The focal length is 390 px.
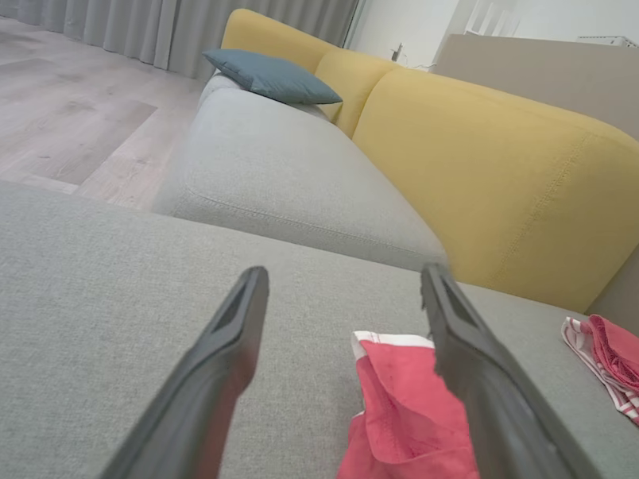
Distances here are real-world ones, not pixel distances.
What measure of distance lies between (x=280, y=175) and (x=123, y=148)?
3.542 feet

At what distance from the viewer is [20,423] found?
0.196 metres

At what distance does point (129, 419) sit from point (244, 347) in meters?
0.176

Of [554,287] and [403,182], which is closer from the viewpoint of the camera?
[554,287]

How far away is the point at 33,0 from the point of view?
3.012 metres

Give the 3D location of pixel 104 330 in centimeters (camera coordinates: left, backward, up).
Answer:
(14.2, -26.2, -6.1)

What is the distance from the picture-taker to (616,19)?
1.242m

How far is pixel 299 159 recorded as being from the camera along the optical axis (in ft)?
2.825

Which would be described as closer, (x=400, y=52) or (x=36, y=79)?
(x=36, y=79)

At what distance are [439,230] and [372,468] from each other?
0.759 meters

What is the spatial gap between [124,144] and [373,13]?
2.209 metres

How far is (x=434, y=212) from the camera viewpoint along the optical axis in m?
0.943

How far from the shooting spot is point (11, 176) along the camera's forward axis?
1.081 meters

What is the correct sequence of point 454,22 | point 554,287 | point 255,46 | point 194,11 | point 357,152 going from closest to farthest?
point 554,287 < point 357,152 < point 454,22 < point 255,46 < point 194,11

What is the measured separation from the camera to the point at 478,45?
152.4 centimetres

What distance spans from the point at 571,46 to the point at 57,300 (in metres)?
1.338

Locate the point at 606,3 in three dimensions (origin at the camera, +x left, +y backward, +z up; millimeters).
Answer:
(-1022, -1293, 845)

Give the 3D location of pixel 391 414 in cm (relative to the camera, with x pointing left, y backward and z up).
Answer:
(-4.1, -21.6, -9.9)

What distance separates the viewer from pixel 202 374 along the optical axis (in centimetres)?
7.2

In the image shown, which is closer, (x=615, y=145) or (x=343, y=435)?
(x=343, y=435)

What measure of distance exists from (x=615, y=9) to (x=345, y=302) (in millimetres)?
1574

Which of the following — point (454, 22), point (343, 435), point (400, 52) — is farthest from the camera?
point (400, 52)

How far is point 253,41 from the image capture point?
2653 millimetres
